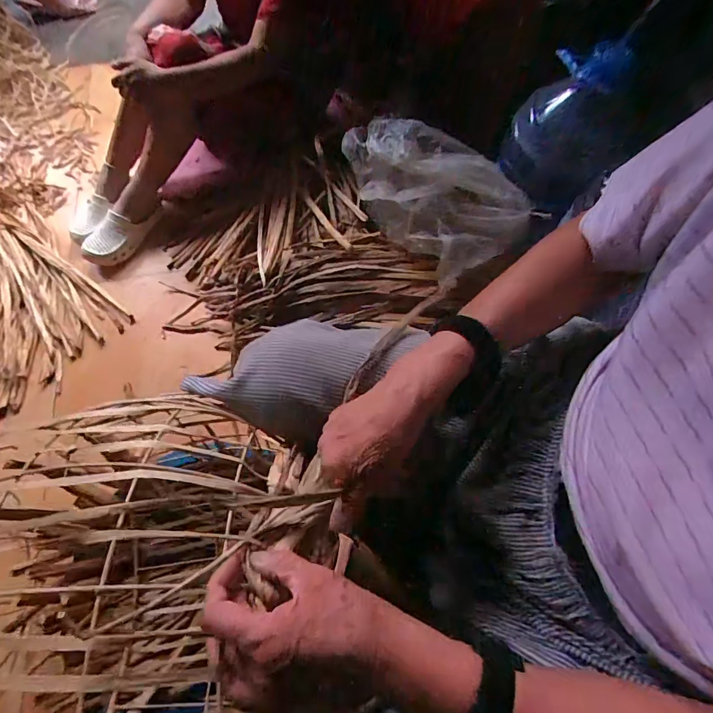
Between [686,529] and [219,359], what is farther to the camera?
[219,359]

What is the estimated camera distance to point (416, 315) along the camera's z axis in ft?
3.048

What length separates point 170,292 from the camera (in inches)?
40.18

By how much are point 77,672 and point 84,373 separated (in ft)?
1.962

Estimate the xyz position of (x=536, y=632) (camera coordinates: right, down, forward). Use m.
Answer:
(0.169, 0.260, 0.385)

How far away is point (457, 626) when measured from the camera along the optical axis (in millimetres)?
408

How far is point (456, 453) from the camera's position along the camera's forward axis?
1.413 ft

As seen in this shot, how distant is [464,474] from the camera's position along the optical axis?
42.3 centimetres

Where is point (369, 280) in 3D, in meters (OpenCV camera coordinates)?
(0.030, -0.175, 0.935)

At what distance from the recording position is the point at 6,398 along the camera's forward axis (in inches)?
35.53

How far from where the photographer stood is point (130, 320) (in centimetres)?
99.0

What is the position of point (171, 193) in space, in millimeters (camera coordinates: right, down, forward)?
(-500, -440, 1104)

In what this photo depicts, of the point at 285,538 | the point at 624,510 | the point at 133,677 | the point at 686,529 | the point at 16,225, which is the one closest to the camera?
the point at 686,529

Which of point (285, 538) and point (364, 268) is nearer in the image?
point (285, 538)

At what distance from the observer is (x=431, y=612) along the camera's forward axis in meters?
0.407

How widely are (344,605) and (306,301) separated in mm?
709

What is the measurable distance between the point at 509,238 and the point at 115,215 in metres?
0.932

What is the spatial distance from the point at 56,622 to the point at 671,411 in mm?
831

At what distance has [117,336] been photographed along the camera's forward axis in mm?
986

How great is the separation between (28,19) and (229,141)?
3.402ft

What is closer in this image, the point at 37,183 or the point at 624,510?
the point at 624,510

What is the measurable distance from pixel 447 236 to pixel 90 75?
128.7 cm

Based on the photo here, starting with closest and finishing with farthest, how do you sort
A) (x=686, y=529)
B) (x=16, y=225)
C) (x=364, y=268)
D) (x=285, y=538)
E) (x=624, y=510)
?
(x=686, y=529)
(x=624, y=510)
(x=285, y=538)
(x=364, y=268)
(x=16, y=225)
